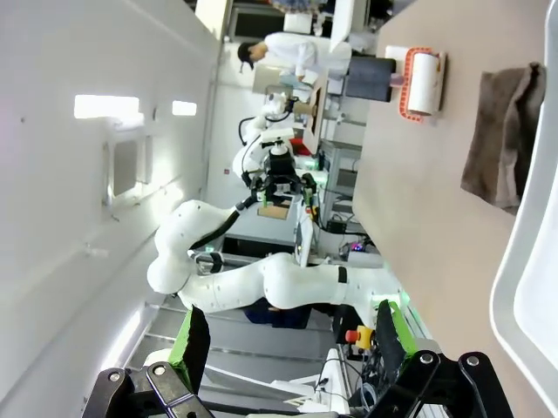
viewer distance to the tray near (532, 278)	0.24 meters.
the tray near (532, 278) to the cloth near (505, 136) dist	0.14 meters.
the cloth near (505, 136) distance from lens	0.25 meters.
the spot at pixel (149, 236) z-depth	3.57 meters.
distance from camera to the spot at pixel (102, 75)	2.15 meters.
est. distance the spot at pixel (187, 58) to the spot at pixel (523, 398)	4.60 meters.
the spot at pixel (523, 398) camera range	0.21 meters.
